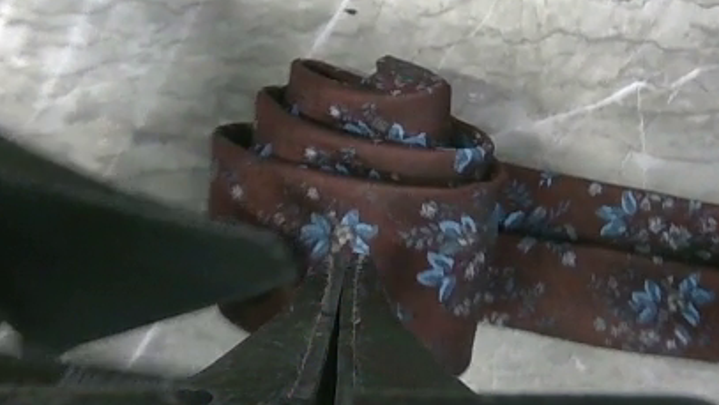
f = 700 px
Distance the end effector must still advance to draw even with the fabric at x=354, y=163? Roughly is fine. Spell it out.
Three centimetres
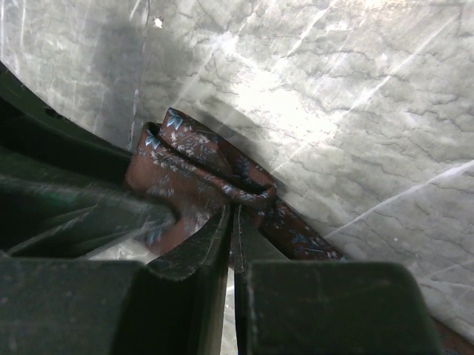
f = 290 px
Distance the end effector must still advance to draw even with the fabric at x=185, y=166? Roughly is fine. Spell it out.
One centimetre
